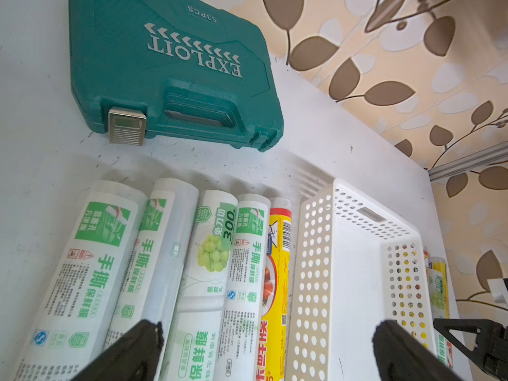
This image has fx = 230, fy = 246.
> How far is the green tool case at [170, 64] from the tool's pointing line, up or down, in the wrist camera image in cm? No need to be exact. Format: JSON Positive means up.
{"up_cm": 10}
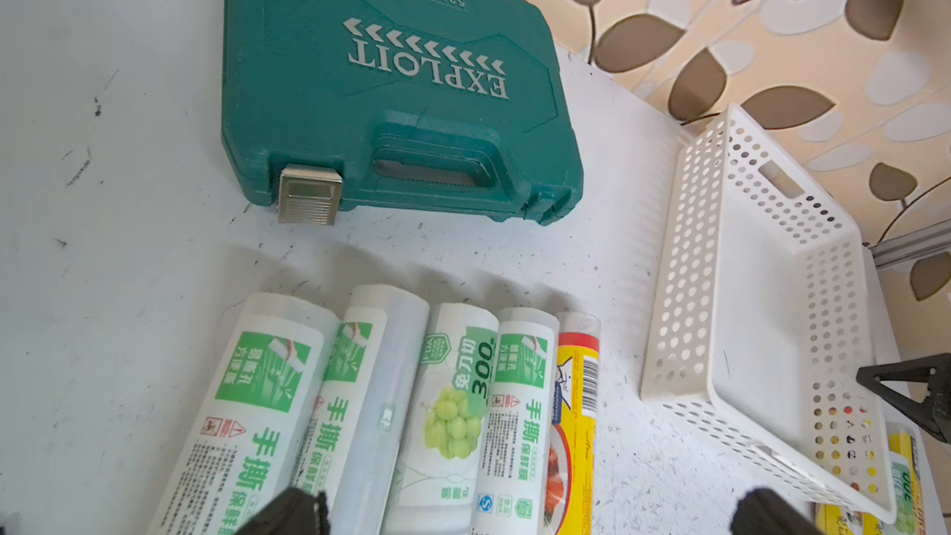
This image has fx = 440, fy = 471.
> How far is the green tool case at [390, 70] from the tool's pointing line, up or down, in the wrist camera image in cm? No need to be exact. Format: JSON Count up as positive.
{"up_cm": 6}
